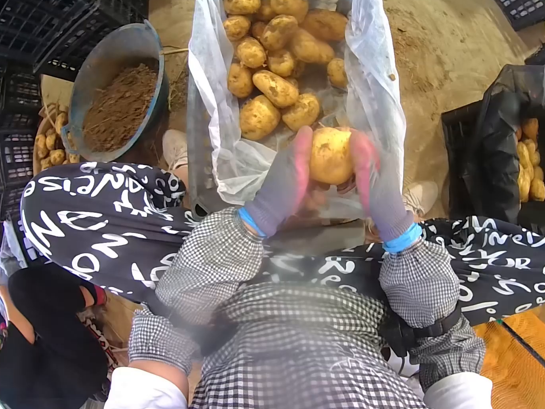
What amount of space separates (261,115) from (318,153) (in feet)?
0.987

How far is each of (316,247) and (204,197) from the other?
9.19 inches

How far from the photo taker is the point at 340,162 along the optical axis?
0.915ft

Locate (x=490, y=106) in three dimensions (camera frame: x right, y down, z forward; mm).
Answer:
(456, -213, 332)

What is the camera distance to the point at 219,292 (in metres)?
0.295

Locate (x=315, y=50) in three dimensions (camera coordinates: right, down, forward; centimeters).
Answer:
(8.4, -34.1, 45.7)

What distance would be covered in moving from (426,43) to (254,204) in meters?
0.740

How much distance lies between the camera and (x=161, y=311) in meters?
0.277

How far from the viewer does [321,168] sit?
0.287 m

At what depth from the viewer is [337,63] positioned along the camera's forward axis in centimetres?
48.8

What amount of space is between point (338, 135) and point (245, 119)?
1.096 ft

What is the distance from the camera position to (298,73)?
0.541 metres

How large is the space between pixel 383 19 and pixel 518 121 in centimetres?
35.6

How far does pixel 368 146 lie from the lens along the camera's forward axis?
10.44 inches

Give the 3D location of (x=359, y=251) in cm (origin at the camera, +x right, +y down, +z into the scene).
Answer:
(16.3, 9.1, 43.6)

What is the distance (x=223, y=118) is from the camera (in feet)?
1.604

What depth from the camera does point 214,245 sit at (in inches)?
11.05

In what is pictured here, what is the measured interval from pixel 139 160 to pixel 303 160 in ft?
2.008

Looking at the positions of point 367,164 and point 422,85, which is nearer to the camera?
point 367,164
